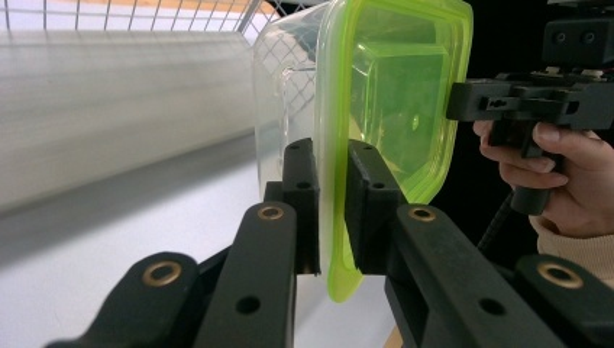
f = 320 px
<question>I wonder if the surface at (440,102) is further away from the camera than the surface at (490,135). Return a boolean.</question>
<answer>False</answer>
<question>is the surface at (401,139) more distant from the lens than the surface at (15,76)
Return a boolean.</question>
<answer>False</answer>
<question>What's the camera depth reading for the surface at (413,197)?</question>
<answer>8.1 in</answer>
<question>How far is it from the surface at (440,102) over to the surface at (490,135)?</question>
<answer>2.9 in</answer>
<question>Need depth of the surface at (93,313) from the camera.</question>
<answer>8.7 in</answer>
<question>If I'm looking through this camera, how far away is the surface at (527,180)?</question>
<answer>9.6 in</answer>
